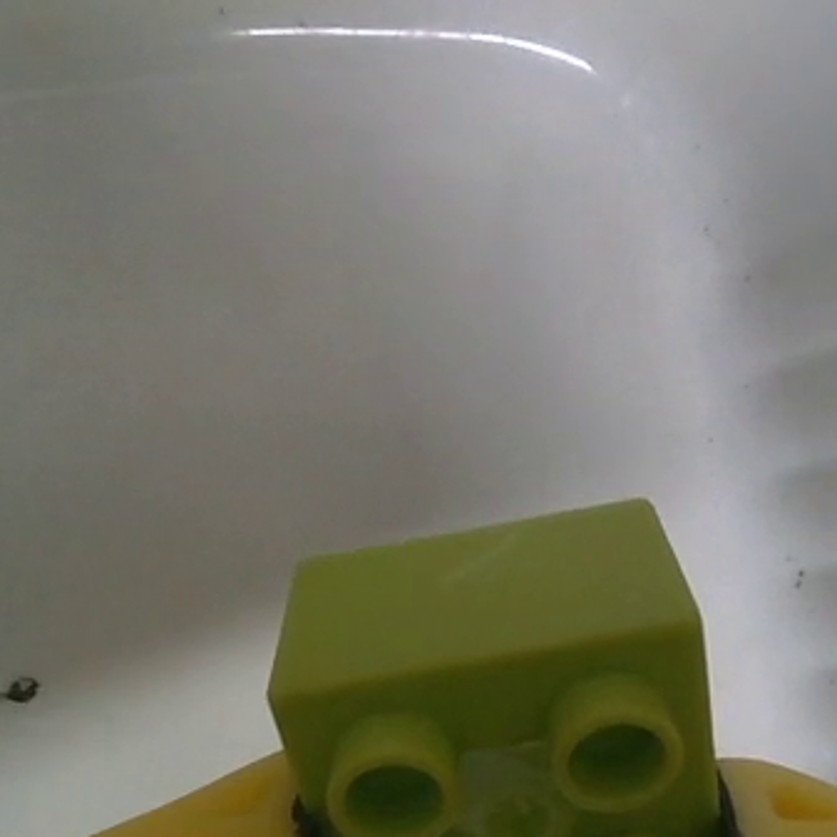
Looking at the green brick at pixel 488,694, would the white tub at pixel 194,222 have to come closer to the camera or go farther from it to end up there?
closer
is the white tub at pixel 194,222 left of your jaws?
Yes
Reply with right or left: which side of the green brick at pixel 488,694 is the white tub at pixel 194,222 on in the image?
left
Answer up or down. In the frame, which way is the green brick at pixel 488,694 from the white tub at pixel 194,222?
down
